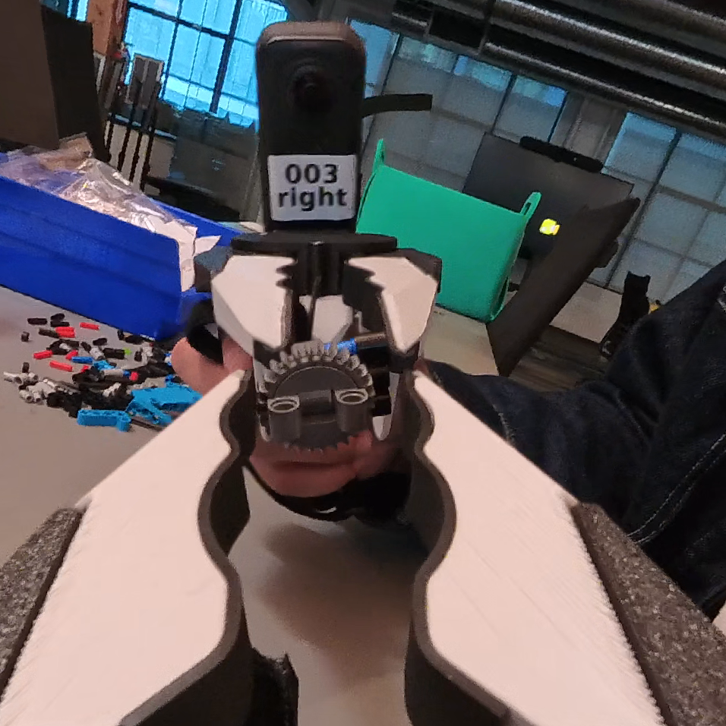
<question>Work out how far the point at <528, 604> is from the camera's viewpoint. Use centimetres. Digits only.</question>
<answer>7.5</answer>
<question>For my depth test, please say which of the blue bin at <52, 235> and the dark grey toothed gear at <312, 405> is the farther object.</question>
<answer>blue bin</answer>
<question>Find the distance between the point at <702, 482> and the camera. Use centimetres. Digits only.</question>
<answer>34.1</answer>
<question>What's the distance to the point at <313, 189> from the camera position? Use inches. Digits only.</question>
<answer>11.4</answer>
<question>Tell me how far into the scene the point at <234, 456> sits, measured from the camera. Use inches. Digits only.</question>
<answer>4.0</answer>
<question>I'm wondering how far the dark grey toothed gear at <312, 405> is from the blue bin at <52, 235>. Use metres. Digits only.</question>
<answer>0.522</answer>
